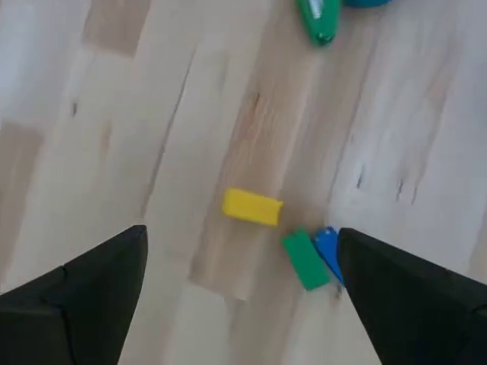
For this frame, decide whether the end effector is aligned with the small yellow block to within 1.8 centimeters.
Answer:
No
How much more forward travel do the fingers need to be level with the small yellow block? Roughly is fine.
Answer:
~10 centimeters
